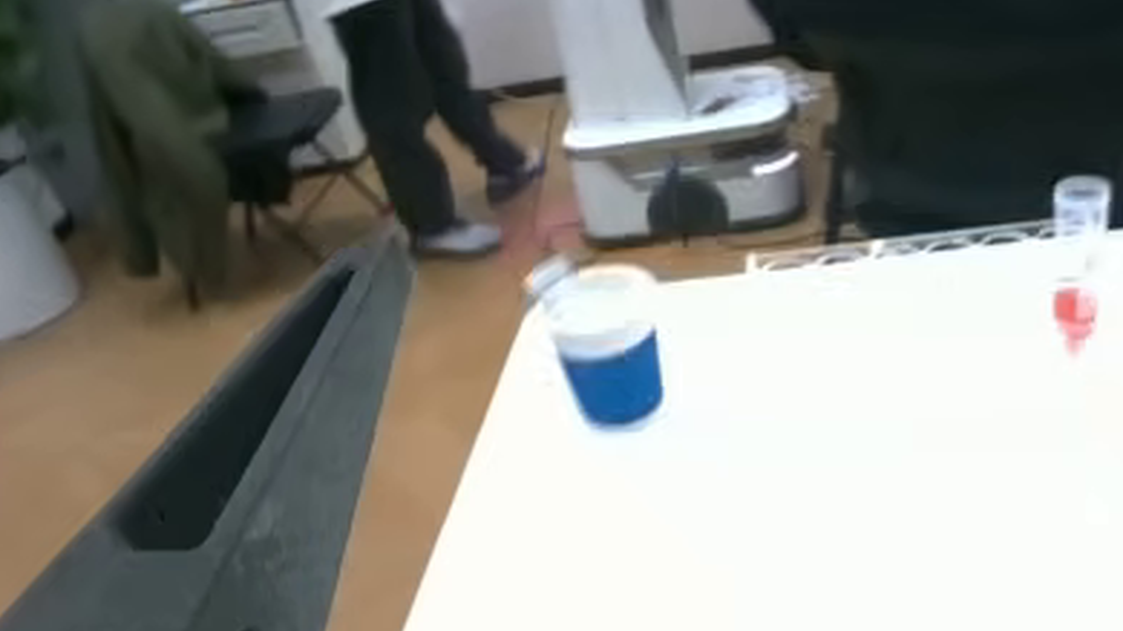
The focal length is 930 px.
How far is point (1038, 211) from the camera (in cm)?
122.3
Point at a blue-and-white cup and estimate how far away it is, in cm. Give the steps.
Position in the image: (597, 303)
Edges: (596, 269), (606, 425)
Size in the image = sqrt((606 - 596)^2 + (425 - 269)^2) = 156 px
True size ≈ 10.4 cm
Distance = focal length * true size / size in the image = 930 * 10.4 / 156 = 62.0 cm
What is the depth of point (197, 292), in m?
2.537
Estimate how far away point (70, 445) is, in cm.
203.0
